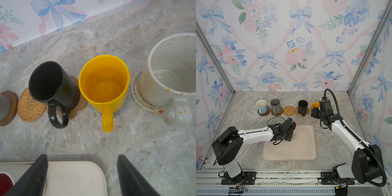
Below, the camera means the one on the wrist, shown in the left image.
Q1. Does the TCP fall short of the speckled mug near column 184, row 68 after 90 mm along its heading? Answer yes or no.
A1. yes

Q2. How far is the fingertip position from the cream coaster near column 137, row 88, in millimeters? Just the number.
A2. 211

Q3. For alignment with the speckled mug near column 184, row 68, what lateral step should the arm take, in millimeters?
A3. right 193

